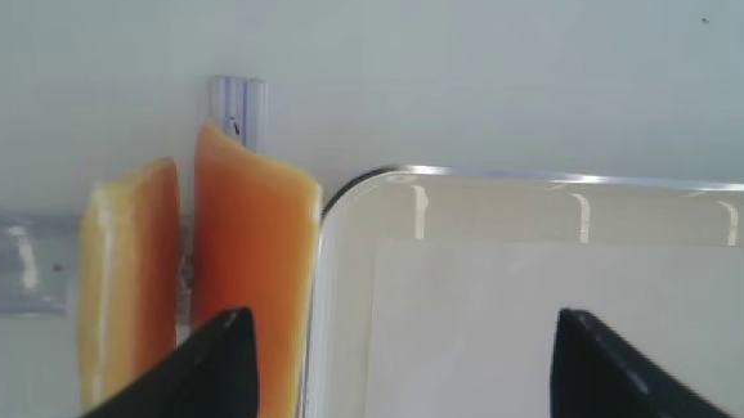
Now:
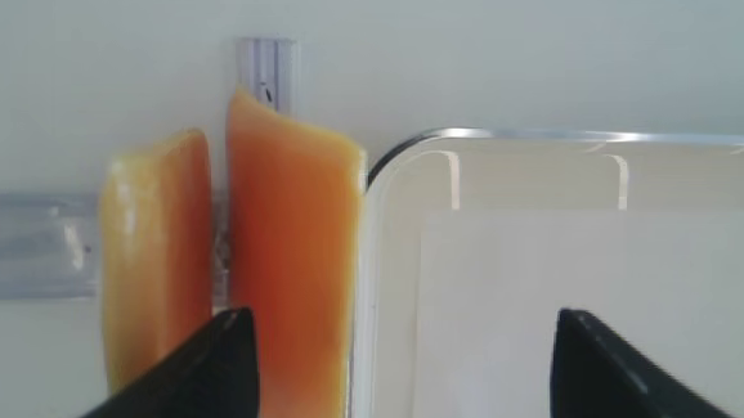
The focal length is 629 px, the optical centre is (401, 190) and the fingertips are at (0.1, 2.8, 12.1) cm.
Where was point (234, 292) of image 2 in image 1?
[197, 310]
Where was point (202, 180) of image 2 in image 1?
[172, 206]
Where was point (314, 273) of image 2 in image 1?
[272, 293]
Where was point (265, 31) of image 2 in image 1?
[235, 70]
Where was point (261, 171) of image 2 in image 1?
[227, 199]
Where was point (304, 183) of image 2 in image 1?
[265, 212]
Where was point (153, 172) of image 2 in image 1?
[130, 199]
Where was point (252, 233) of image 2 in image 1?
[216, 256]
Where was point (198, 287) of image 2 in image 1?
[165, 305]
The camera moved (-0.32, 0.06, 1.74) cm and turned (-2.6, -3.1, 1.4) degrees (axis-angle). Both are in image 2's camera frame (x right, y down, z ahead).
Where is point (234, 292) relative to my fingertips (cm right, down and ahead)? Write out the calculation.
In image 1: (197, 310)
Lens distortion: small
Corrected for the turn = (197, 310) rotated by (2.6, 3.1, -1.4) degrees = (238, 283)
Disparity in y = 283 - 292 = -9 px, too small to triangulate
Depth by eye ≈ 19.6 cm
Right of the camera = (x - centre x) · depth / focal length = (234 - 401) · 19.6 / 629 = -5.2 cm
Down from the camera = (y - centre y) · depth / focal length = (292 - 190) · 19.6 / 629 = 3.2 cm
From the fingertips = (right, down, depth) - fingertips = (-5.2, 3.2, 19.6) - (0.1, 2.8, 12.1) = (-5.3, 0.4, 7.5) cm
Between the fingers? no
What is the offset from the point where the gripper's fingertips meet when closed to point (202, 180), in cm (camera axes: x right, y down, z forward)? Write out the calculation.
In image 1: (172, 206)
Lens distortion: small
Corrected for the turn = (172, 206) rotated by (2.6, 3.1, -1.4) degrees = (210, 182)
Disparity in x = 210 - 202 = 8 px, too small to triangulate
Depth by eye ≈ 18.4 cm
Right of the camera = (x - centre x) · depth / focal length = (202 - 401) · 18.4 / 629 = -5.8 cm
Down from the camera = (y - centre y) · depth / focal length = (180 - 190) · 18.4 / 629 = -0.3 cm
From the fingertips = (right, down, depth) - fingertips = (-5.8, -0.3, 18.4) - (0.1, 2.8, 12.1) = (-5.9, -3.1, 6.3) cm
Between the fingers? no
